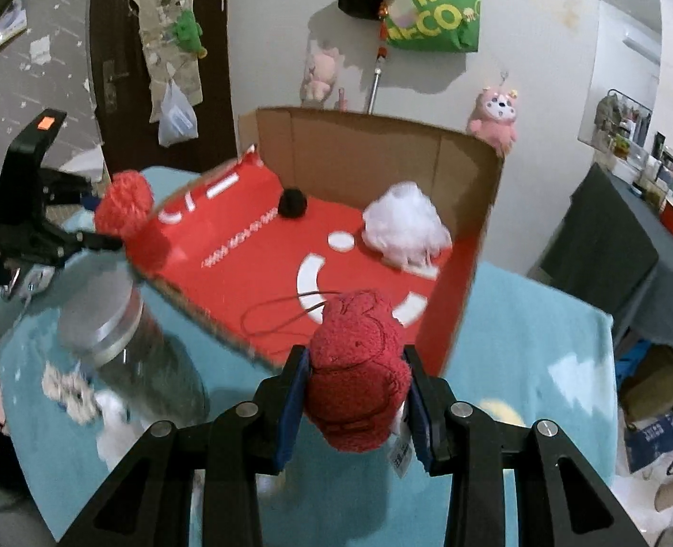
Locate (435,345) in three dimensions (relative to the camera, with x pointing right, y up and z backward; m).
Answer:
(0.078, -0.057, -0.219)

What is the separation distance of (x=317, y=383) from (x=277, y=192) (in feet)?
1.292

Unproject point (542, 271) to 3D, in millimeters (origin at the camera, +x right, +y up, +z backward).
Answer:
(941, 14, -1108)

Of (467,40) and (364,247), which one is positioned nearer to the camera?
(364,247)

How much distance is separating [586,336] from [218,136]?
1800mm

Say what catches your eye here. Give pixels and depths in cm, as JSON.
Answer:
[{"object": "red plush toy", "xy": [359, 375], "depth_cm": 9.2}]

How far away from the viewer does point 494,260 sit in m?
1.227

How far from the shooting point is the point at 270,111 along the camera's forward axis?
1.232 ft

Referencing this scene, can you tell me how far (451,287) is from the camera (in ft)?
0.910

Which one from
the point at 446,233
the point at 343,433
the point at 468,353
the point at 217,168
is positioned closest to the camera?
the point at 343,433

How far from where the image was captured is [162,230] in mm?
326

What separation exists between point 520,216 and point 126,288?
4.232 feet

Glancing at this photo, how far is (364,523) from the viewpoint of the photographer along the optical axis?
0.138 metres

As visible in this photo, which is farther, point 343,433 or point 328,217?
point 328,217

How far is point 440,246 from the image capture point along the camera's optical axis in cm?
30.2

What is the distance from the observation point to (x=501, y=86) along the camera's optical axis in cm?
78.3

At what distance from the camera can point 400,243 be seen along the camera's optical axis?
0.295 meters

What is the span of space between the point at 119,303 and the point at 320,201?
0.339 m
